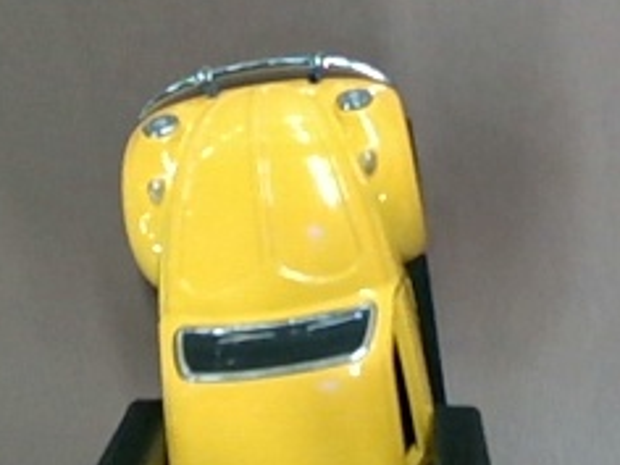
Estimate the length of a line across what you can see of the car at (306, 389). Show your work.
True size ≈ 3.9 cm
Edge pixels: (162, 408), (428, 373)
Size in pixels = √((428 - 162)² + (408 - 373)²) = 268 px
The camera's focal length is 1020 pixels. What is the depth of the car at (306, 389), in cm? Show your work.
Distance = focal length · true size / size in pixels = 1020 · 3.9 / 268 = 14.8 cm
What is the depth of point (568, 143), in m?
0.18
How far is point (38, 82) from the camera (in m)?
0.18
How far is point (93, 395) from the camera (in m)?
0.18
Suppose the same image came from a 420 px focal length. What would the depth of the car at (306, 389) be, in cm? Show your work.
Distance = focal length · true size / size in pixels = 420 · 3.9 / 268 = 6.1 cm
